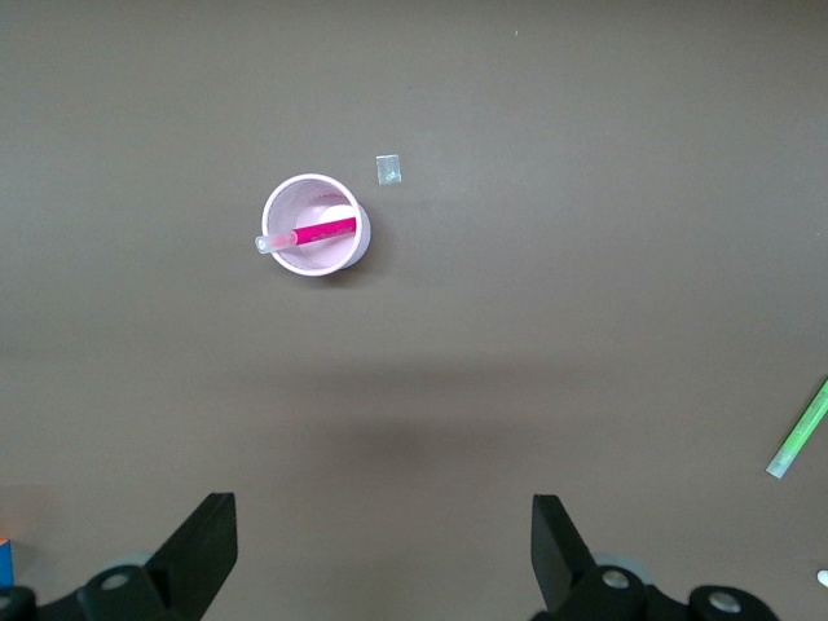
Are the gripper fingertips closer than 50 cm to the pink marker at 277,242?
Yes
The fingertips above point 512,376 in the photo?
No
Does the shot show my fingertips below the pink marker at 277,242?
Yes
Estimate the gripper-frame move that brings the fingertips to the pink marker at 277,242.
Left: 11.8 cm, up: 10.3 cm, forward: 30.3 cm
